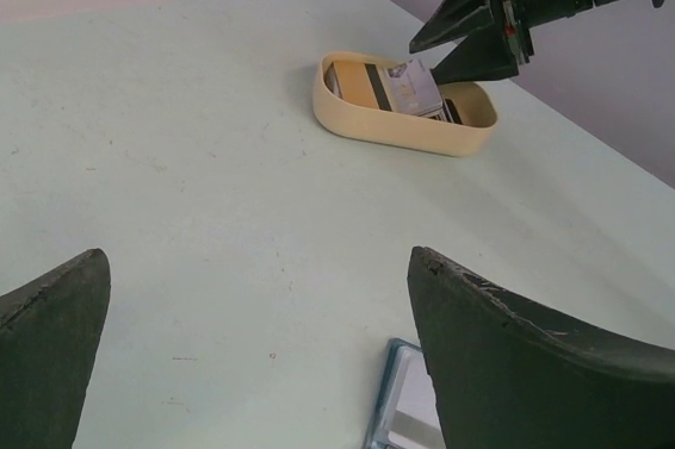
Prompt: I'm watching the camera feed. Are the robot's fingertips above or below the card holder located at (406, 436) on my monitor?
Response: above

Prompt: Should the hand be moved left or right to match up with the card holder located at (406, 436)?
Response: right

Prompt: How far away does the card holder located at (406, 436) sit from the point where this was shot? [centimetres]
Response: 30.5

